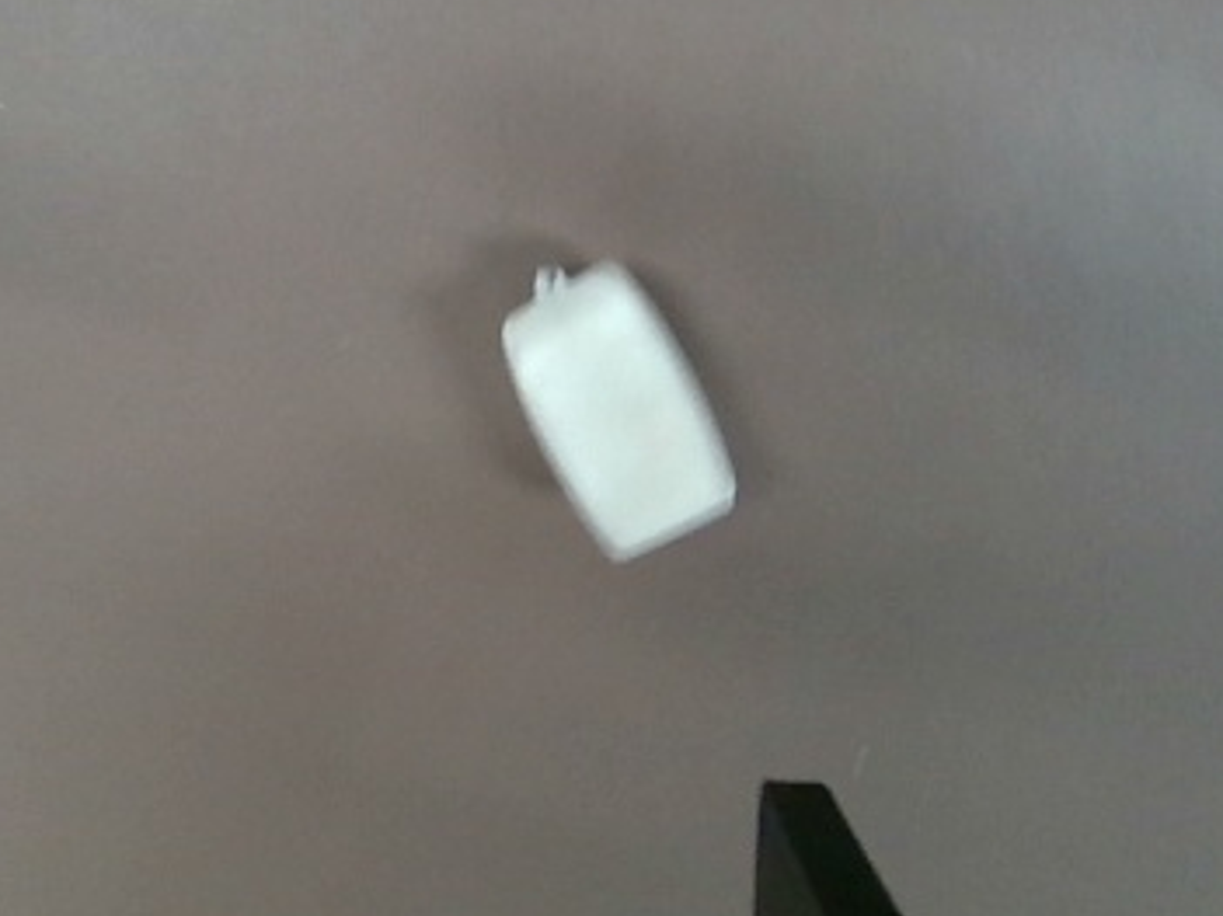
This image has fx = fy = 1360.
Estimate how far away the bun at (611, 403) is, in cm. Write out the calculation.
Real span ≈ 3.9 cm
Opposite edges: (538, 440), (691, 364)
Span in pixels = √((691 − 538)² + (440 − 364)²) = 171 px
Distance from the camera = focal length × real span / span in pixels = 1360 × 3.9 / 171 = 31.0 cm
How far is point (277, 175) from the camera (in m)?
0.333
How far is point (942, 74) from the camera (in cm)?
32.3
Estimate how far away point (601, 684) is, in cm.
36.6
